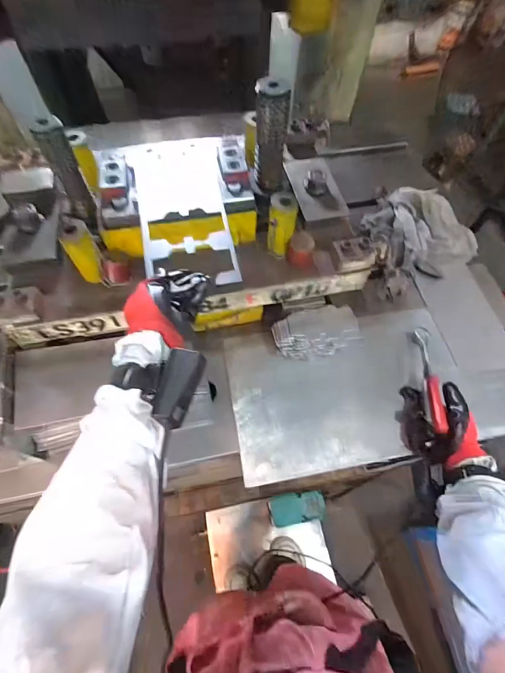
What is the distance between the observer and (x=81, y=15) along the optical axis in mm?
1633

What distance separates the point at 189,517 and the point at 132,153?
113.7 centimetres

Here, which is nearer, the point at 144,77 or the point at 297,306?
the point at 297,306

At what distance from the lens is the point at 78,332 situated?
1.825 ft

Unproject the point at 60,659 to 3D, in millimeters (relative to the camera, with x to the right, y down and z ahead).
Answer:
(-106, 178, 194)

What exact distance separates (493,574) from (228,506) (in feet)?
3.37

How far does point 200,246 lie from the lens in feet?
1.56

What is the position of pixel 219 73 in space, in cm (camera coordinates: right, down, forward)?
(-18.0, -142.6, 190.6)

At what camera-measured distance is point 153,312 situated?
38.2 cm

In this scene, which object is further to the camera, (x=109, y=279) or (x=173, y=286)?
(x=109, y=279)

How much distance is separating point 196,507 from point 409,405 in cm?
92.3

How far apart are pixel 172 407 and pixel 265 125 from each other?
0.41 m

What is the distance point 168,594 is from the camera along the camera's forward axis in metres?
1.14

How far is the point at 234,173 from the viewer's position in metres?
0.54

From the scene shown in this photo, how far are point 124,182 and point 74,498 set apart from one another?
44.5 centimetres

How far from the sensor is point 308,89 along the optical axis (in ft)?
2.84

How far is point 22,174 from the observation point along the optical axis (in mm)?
609

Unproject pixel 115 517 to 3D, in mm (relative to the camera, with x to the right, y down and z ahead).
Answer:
(-106, 140, 272)

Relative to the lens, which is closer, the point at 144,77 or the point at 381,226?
the point at 381,226

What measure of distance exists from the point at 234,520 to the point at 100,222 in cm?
109.6

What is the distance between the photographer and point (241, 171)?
21.47 inches

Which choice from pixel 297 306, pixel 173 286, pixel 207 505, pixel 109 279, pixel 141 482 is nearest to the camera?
pixel 141 482

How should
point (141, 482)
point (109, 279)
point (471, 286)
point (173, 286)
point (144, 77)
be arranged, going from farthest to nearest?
point (144, 77) → point (471, 286) → point (109, 279) → point (173, 286) → point (141, 482)
